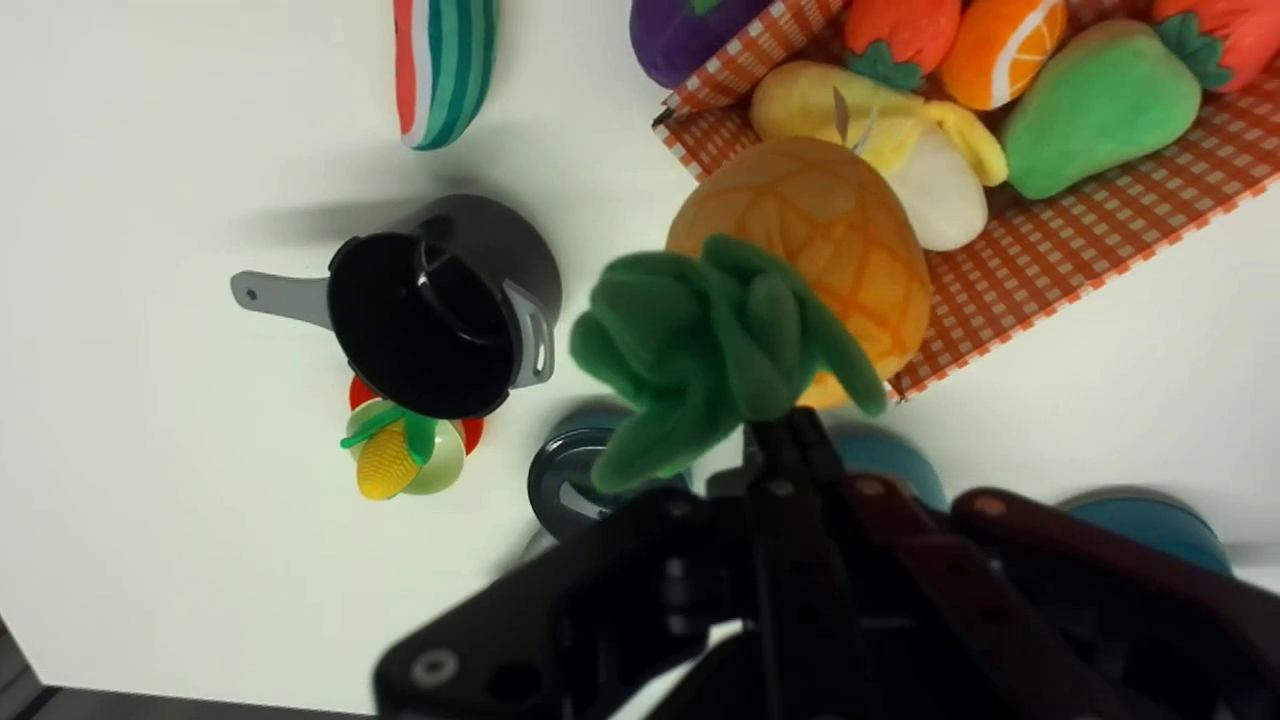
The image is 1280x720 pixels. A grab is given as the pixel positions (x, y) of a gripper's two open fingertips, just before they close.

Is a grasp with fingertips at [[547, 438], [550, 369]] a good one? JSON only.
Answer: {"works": false, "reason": "finger_hits_object"}

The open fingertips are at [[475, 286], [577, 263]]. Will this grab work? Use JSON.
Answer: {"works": true}

